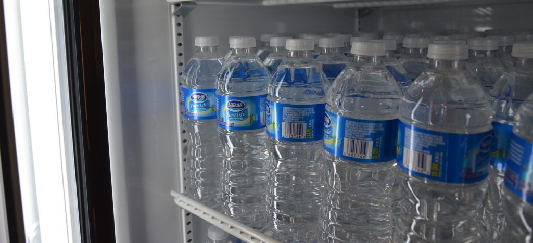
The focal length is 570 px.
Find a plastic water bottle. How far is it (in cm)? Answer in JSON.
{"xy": [243, 133], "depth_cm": 63.4}
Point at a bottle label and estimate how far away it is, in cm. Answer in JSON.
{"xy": [444, 154], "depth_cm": 39.4}
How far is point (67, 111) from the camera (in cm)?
61.9
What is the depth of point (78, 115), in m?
0.605
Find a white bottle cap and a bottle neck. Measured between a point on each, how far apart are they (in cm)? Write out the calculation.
White bottle cap: at (447, 51), depth: about 40.6 cm
Bottle neck: at (447, 64), depth: about 44.6 cm
Gap in the image plane: about 1.3 cm
Depth gap = 44.6 - 40.6 = 4.0 cm
Straight-line distance = sqrt(gap in the image plane^2 + depth gap^2) = sqrt(1.3^2 + 4.0^2) = 4.2 cm
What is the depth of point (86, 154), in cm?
61.3
